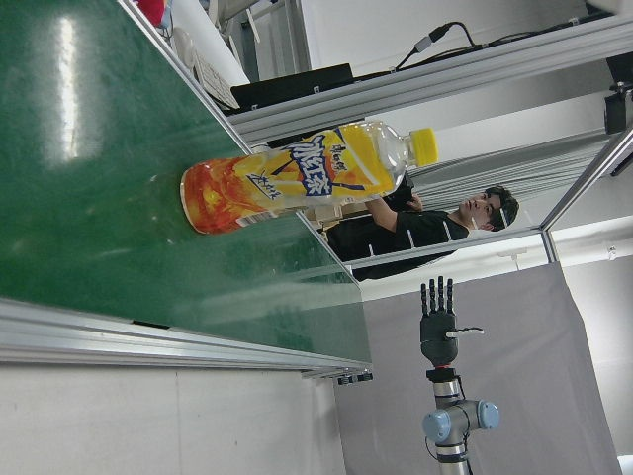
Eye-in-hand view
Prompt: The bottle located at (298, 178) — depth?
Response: 37.6 cm

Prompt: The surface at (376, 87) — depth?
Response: 75.7 cm

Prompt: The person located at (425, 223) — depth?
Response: 208.9 cm

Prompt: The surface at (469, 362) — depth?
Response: 170.3 cm

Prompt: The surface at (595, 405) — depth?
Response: 155.8 cm

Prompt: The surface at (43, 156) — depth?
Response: 24.6 cm

